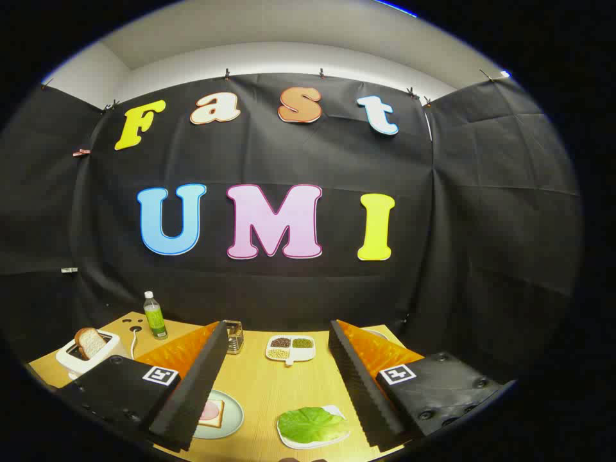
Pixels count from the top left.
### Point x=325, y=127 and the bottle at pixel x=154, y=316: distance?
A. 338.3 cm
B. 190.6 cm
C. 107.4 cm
C

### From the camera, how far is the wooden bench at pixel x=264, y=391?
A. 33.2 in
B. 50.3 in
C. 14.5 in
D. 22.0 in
C

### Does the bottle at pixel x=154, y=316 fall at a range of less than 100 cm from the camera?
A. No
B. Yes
B

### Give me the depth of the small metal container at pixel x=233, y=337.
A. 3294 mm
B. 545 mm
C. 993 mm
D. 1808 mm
B

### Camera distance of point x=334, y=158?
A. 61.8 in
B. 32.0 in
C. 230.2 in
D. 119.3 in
B

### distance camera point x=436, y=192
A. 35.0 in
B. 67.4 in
A

